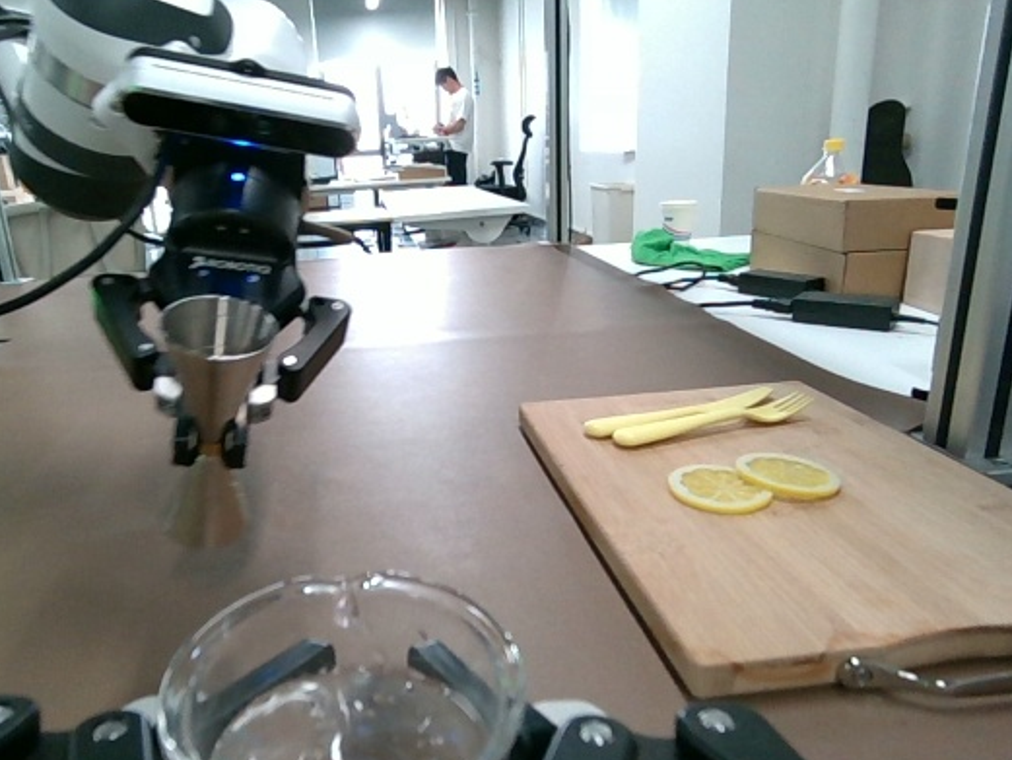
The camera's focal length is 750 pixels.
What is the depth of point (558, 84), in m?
1.555
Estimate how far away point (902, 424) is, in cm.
53.8
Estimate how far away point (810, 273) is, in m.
1.045
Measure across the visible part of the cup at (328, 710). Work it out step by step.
Physical span ≈ 5.3 cm
Opposite edges: (160, 710), (521, 710)
Apparent span = 521 - 160 = 361 px
